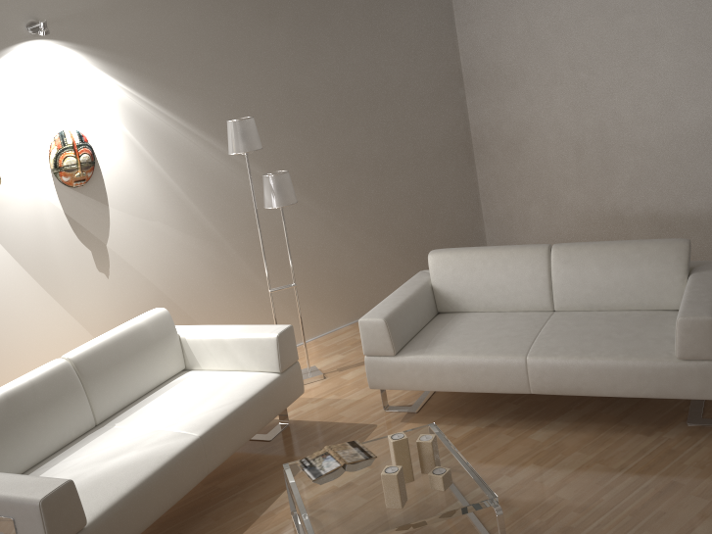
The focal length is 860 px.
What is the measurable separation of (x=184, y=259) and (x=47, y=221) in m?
0.90

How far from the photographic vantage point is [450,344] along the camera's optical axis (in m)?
4.50

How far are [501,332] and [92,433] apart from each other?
2054 mm

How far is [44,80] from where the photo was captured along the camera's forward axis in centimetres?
485

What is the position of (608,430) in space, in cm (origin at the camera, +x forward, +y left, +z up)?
(417, -120, -77)

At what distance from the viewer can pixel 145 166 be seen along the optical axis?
528cm

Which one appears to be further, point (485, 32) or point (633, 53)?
point (485, 32)

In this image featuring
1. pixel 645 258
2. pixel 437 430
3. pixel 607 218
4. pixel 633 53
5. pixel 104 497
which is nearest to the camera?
pixel 104 497

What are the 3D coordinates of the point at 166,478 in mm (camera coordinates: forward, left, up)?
(3758, 785, -869)

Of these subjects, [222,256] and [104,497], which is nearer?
[104,497]

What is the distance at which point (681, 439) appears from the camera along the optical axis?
13.0 feet

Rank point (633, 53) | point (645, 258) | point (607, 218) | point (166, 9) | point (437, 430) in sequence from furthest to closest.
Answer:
point (607, 218)
point (633, 53)
point (166, 9)
point (645, 258)
point (437, 430)

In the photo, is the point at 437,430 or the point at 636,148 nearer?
the point at 437,430

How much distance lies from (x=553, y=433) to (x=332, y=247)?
2.47 m

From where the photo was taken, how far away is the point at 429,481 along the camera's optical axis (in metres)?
3.43

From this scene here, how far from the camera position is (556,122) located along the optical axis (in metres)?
6.29

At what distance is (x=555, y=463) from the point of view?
396cm

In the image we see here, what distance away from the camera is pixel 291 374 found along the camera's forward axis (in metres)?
4.64

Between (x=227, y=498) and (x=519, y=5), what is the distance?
4070mm

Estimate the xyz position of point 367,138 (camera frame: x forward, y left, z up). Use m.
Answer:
(6.33, -0.09, 0.95)

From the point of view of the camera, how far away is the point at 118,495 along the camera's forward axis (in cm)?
355

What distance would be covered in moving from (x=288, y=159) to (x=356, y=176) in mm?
608

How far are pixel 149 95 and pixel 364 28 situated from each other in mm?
1799
